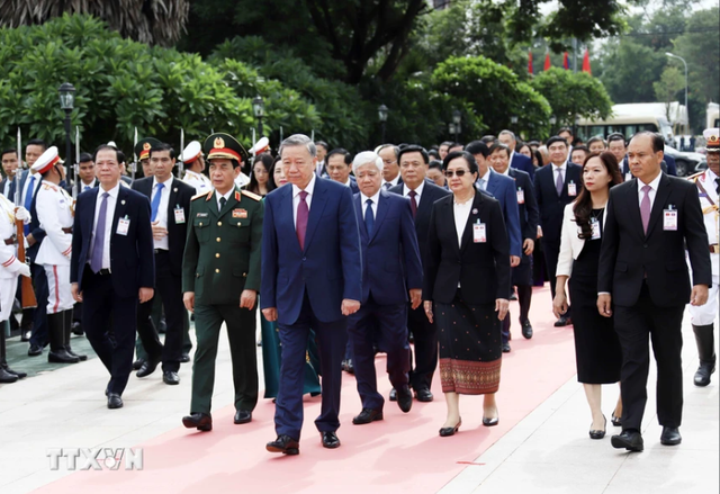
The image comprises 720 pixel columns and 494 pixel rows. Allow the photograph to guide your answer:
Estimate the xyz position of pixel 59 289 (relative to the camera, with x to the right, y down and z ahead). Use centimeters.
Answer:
(-283, 40, 1018)

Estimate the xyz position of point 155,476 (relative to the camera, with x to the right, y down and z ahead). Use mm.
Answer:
(-1184, 1331, 6277)

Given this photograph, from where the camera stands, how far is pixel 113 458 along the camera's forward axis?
6664 mm

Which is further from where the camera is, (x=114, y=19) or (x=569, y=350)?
(x=114, y=19)

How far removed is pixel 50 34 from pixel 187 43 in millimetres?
10792

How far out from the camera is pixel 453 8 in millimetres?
47156

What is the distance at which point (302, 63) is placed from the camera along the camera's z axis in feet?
87.8

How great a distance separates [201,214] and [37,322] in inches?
154

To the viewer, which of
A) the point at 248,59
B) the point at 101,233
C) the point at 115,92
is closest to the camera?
the point at 101,233

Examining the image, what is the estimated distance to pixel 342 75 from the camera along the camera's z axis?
30688 millimetres

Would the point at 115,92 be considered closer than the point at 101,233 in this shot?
No

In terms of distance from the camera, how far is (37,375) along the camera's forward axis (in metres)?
9.66

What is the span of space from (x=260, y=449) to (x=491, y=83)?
3151 centimetres

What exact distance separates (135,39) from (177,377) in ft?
47.4

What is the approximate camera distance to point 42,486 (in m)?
6.07

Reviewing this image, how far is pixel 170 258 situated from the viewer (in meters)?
9.26

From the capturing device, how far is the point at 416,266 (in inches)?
313

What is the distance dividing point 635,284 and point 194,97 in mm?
13185

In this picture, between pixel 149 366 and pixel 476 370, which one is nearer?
pixel 476 370

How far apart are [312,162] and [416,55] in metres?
31.6

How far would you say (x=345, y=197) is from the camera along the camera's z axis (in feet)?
22.6

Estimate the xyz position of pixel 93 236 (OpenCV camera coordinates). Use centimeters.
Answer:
(-210, -8, 853)

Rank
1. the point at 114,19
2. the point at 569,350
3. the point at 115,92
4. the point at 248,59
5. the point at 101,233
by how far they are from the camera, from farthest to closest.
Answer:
the point at 248,59
the point at 114,19
the point at 115,92
the point at 569,350
the point at 101,233
